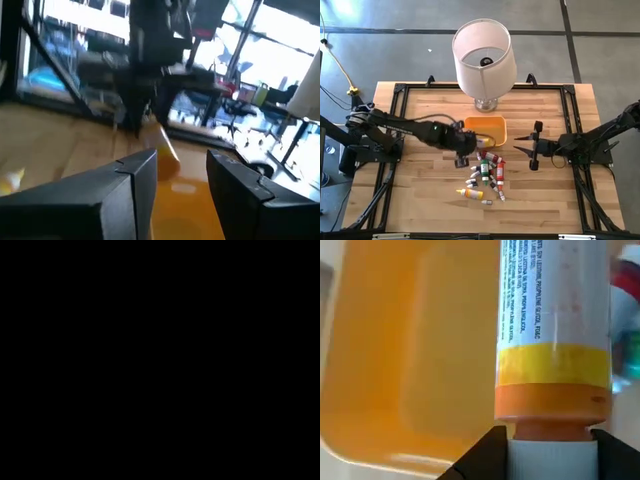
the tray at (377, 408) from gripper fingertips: 21cm
